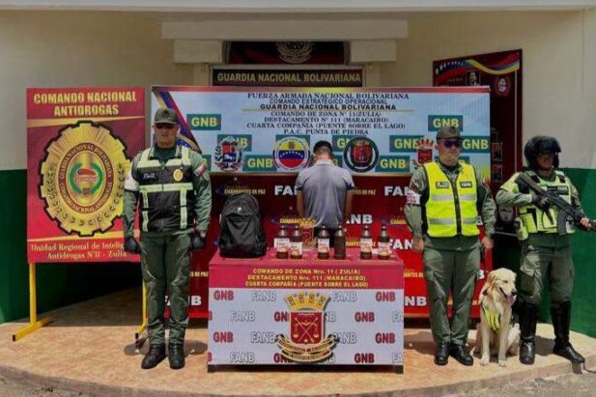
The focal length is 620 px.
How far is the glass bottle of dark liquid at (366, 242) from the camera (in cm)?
497.7
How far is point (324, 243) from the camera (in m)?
4.99
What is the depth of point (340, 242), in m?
4.95
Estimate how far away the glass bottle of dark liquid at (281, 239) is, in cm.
500.0
